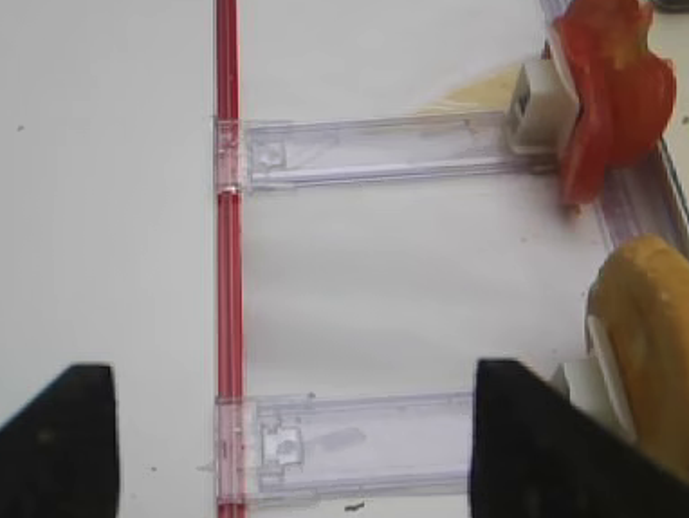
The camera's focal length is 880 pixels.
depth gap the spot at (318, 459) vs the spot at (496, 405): 21.7 centimetres.
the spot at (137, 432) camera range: 33.1 centimetres.
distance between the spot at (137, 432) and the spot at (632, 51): 23.8 centimetres.
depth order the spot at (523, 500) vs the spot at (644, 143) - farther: The spot at (644, 143).
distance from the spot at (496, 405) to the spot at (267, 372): 24.2 centimetres.
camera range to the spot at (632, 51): 34.6 centimetres.
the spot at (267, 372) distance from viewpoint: 34.6 centimetres.
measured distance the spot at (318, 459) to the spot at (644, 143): 17.6 centimetres.
